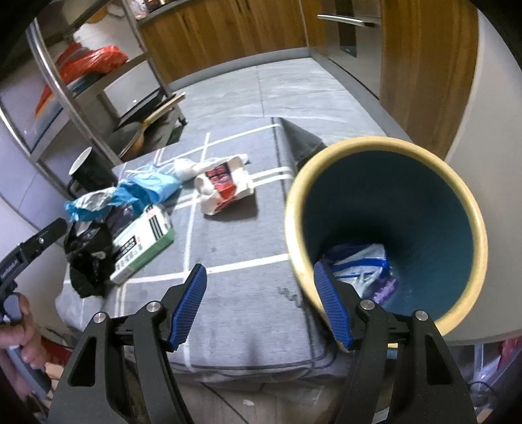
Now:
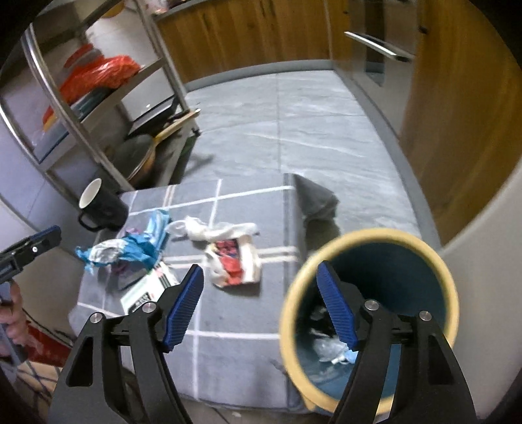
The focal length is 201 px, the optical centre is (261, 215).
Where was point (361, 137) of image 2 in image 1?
[344, 106]
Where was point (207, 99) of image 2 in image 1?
[191, 95]
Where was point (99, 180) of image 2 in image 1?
[89, 148]
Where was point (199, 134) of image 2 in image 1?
[186, 123]
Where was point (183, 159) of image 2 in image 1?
hidden
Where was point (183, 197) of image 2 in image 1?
[172, 153]
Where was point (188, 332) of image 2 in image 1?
[176, 276]
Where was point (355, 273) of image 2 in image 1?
[359, 202]
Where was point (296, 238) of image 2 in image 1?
[288, 161]
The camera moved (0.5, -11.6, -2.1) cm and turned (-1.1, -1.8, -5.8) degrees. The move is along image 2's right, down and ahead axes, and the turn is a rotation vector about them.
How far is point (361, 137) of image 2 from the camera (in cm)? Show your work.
Match in image 1: (344, 106)
Lens distortion: too large to triangulate
Depth by eye ≈ 71.6 cm
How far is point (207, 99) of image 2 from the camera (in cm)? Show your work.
Match in image 1: (191, 95)
Lens distortion: too large to triangulate
Depth by eye ≈ 119.1 cm
